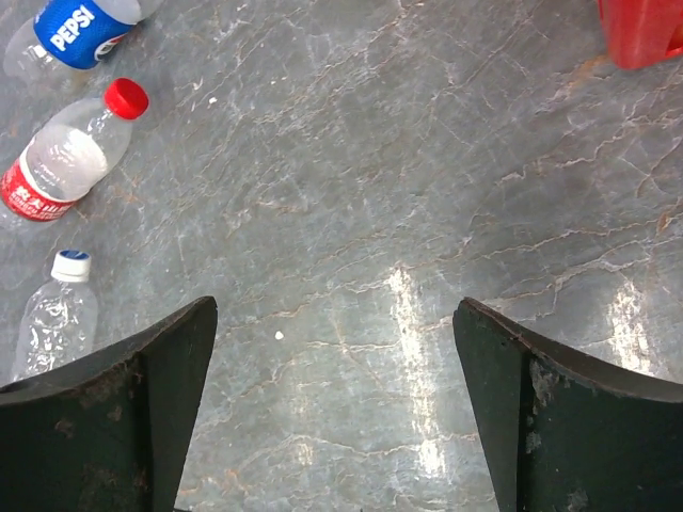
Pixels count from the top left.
What's the straight-line gap from fingertip to the bottle seen at x=60, y=314 (cm)? Tell me briefly.
Something like 38.2 centimetres.

Relative to my fingertips, how far to the side is the red label seen at x=22, y=197 (cm)? Tell me briefly.
Close to 30.2 centimetres to the left.

The red cap seen at x=126, y=100 — left of the gripper or not? True or false?
True.

How far is the blue logo seen at x=75, y=29 laterally from where the fingertips are (cm)? Tell me briefly.
Maybe 22.7 centimetres to the left.

In the direction the gripper is pointing, how far off is the red cap seen at x=126, y=100 (cm)? Tell me briefly.
Estimated 24.0 centimetres.

How far does the arm still need to advance before the fingertips are even with the red label seen at x=22, y=197 (cm)? Tell me briefly.
Roughly 22.1 centimetres.

